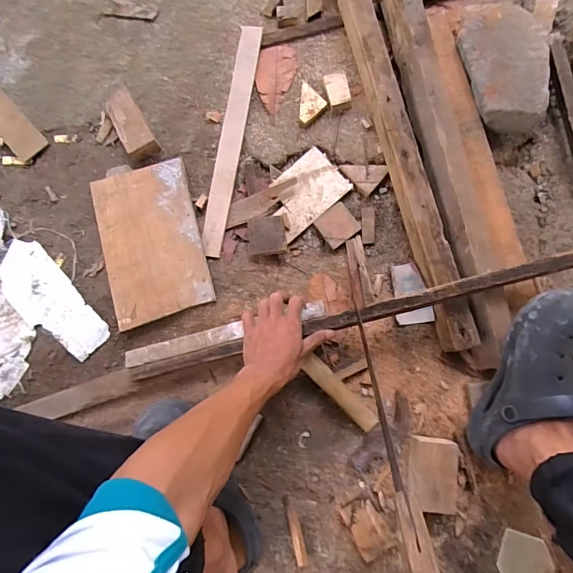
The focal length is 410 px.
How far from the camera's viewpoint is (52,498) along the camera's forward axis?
0.837 ft

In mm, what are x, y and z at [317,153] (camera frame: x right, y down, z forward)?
(55, -236, 719)

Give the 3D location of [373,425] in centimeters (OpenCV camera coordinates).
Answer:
(13.2, 21.0, 61.6)

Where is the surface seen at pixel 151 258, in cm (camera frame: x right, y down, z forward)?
(-23.1, -4.7, 69.8)

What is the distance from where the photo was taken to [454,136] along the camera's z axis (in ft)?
2.071

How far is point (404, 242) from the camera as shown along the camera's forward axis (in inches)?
27.34

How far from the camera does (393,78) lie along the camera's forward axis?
0.660 meters

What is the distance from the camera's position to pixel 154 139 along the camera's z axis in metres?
0.706

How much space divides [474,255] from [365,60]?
0.368m

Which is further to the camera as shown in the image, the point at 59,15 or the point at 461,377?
the point at 59,15

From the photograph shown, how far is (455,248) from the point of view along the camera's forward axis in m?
0.633

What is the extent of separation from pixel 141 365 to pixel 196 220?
0.260 metres

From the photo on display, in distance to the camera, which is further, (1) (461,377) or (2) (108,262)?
(2) (108,262)

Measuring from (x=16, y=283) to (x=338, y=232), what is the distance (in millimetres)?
568

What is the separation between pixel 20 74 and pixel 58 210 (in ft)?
0.965

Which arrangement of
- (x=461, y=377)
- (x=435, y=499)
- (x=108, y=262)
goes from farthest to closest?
1. (x=108, y=262)
2. (x=461, y=377)
3. (x=435, y=499)

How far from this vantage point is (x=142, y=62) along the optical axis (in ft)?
2.528

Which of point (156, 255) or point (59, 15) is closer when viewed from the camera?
point (156, 255)

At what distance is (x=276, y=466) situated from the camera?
0.640 metres

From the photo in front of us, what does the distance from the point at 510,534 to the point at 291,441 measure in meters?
0.348

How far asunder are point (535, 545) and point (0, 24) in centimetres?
131.0

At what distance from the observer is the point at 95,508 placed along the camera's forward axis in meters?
0.277

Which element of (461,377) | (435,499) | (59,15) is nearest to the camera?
(435,499)
